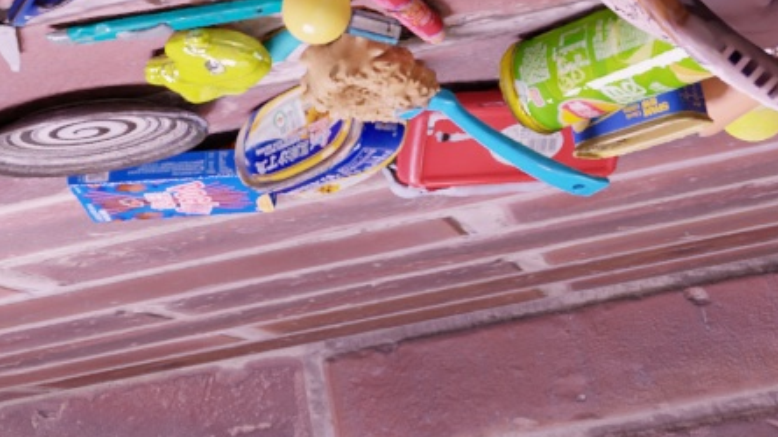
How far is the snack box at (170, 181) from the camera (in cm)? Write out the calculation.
Edges: (78, 200), (258, 191)
Physical span ≈ 14.6 cm
Apparent span = √((258 - 78)² + (200 - 191)²) = 180 px
Focal length ≈ 1610 px
Distance = focal length · physical span / apparent span = 1610 · 14.6 / 180 = 130.6 cm
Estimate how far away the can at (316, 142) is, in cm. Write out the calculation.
Edges: (235, 141), (402, 141)
Physical span ≈ 12.3 cm
Apparent span = 402 - 235 = 167 px
Distance = focal length · physical span / apparent span = 1610 · 12.3 / 167 = 118.6 cm
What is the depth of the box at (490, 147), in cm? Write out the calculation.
Edges: (399, 172), (606, 178)
Physical span ≈ 16.9 cm
Apparent span = √((606 - 399)² + (178 - 172)²) = 207 px
Distance = focal length · physical span / apparent span = 1610 · 16.9 / 207 = 131.4 cm
